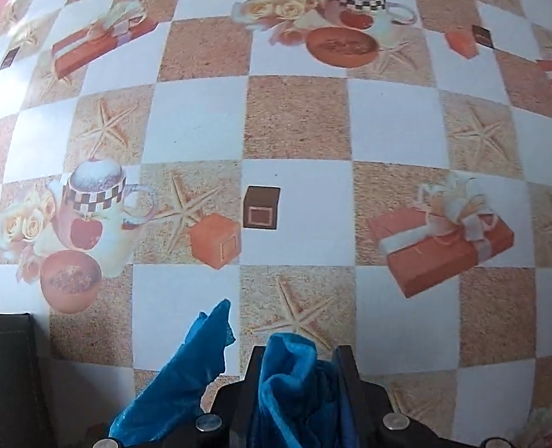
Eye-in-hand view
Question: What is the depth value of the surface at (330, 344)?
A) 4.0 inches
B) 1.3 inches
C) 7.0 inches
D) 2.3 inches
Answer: C) 7.0 inches

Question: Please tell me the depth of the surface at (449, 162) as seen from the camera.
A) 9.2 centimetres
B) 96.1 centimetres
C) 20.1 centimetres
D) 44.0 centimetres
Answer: C) 20.1 centimetres

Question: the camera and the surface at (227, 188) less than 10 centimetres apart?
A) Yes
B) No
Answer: B) No

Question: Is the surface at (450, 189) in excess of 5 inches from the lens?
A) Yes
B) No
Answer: A) Yes

